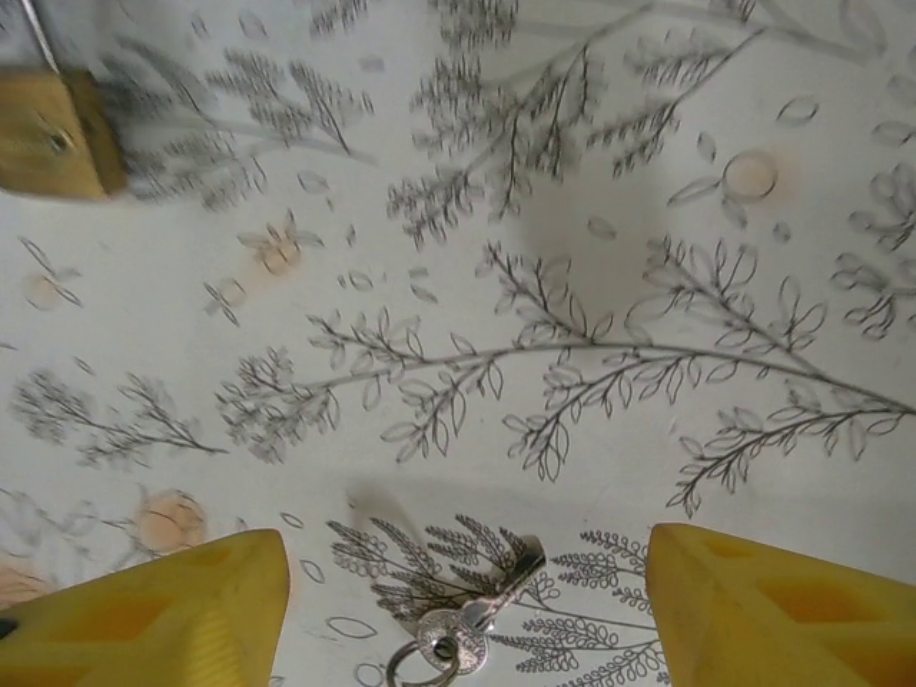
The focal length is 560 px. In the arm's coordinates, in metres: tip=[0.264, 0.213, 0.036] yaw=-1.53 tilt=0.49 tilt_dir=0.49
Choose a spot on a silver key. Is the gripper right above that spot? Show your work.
Silver key: pixel (494, 608)
Where the gripper would land: (492, 515)
Offset right in the picture ~ 0.000 m
Offset up in the picture ~ -0.020 m
Picture right, in the arm's axes = (cos(yaw), sin(yaw)) = (cos(-1.53), sin(-1.53)) = (0.041, -0.999)
Picture up, in the arm's axes = (-sin(yaw), cos(yaw)) = (0.999, 0.041)
Move = offset right * picture right + offset up * picture up = 0.000 * (0.041, -0.999) + (-0.020) * (0.999, 0.041) = (-0.020, -0.001) m
Target = tip + move = (0.264, 0.213) + (-0.020, -0.001) = (0.244, 0.212) m
Distance to move = sqrt((-0.020)**2 + (-0.001)**2) = 0.02002 m
Lined up (within 0.02 m)? 0.02002 >= 0.02, so no
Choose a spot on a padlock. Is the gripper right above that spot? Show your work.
Padlock: pixel (50, 136)
Where the gripper would land: (492, 515)
Offset right in the picture ~ -0.087 m
Offset up in the picture ~ 0.080 m
Picture right, in the arm's axes = (cos(yaw), sin(yaw)) = (cos(-1.53), sin(-1.53)) = (0.041, -0.999)
Picture up, in the arm's axes = (-sin(yaw), cos(yaw)) = (0.999, 0.041)
Move = offset right * picture right + offset up * picture up = -0.087 * (0.041, -0.999) + 0.080 * (0.999, 0.041) = (0.076, 0.090) m
Target = tip + move = (0.264, 0.213) + (0.076, 0.090) = (0.340, 0.303) m
Distance to move = sqrt(0.076**2 + 0.090**2) = 0.118 m
Lined up (within 0.02 m)? 0.118 >= 0.02, so no
